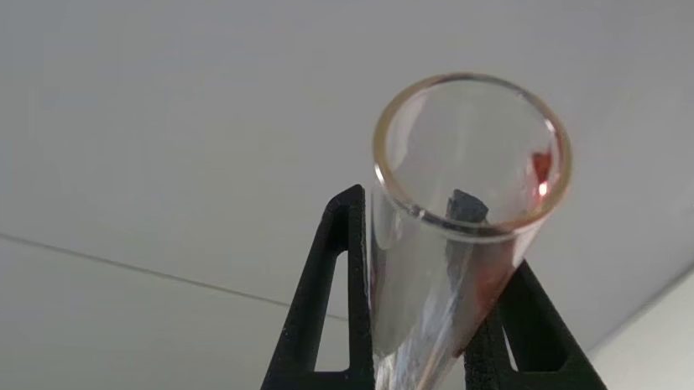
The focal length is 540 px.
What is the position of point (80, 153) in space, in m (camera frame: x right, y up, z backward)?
(-0.196, 0.031, -0.406)

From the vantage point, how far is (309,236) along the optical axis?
44.4 centimetres

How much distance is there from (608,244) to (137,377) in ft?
1.718

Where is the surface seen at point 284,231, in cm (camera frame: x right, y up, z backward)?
(-5.1, -3.0, -44.2)

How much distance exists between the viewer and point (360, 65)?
339 mm

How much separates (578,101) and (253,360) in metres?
0.419

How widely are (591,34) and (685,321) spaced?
0.257m

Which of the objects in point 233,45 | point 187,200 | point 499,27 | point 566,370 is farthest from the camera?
point 187,200

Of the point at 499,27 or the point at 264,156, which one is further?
the point at 264,156

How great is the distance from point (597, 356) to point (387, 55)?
0.371m

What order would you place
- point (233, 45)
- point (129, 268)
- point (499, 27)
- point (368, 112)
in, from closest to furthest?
point (499, 27) < point (233, 45) < point (368, 112) < point (129, 268)

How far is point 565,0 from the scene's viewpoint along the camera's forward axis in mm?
303

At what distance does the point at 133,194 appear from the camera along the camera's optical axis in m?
0.428

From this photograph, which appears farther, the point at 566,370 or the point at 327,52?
the point at 327,52

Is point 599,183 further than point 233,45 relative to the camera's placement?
Yes

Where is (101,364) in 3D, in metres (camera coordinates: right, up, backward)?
(-0.277, -0.192, -0.608)

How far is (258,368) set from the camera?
59.2 centimetres

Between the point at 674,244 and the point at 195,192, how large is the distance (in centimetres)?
37.9

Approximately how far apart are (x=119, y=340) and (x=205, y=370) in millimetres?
97

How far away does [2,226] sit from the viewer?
46.5 cm

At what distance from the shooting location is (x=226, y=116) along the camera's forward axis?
0.374 metres

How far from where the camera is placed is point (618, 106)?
0.343 metres

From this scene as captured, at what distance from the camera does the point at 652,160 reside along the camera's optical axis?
0.369 metres
